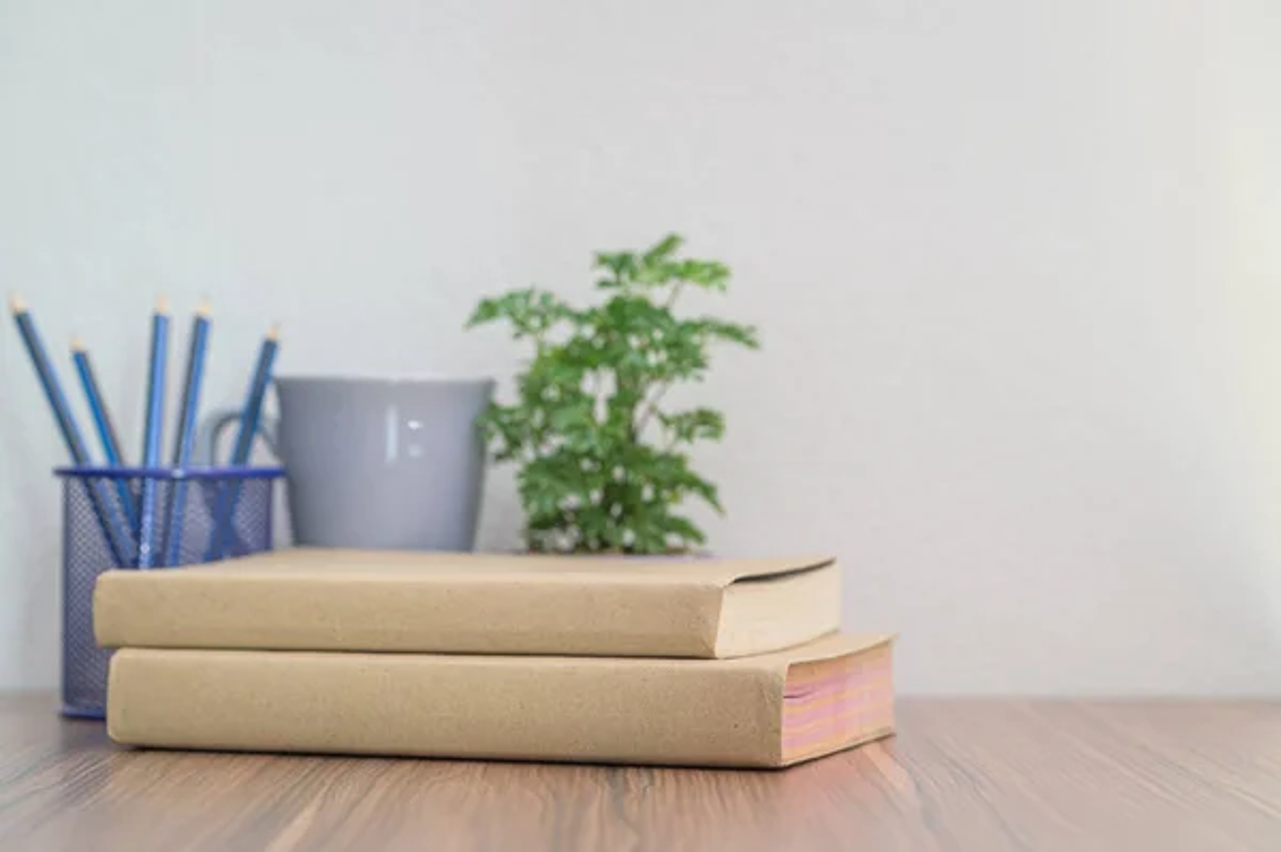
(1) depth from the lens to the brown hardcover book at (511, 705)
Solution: 85.0 centimeters
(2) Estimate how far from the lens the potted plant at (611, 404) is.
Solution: 98.2 centimeters
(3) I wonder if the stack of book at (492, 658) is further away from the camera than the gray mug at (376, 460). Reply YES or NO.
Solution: NO
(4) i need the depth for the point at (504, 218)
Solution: 106.5 centimeters
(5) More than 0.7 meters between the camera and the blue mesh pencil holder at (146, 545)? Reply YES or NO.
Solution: YES
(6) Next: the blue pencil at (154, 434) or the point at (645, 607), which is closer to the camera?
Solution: the point at (645, 607)
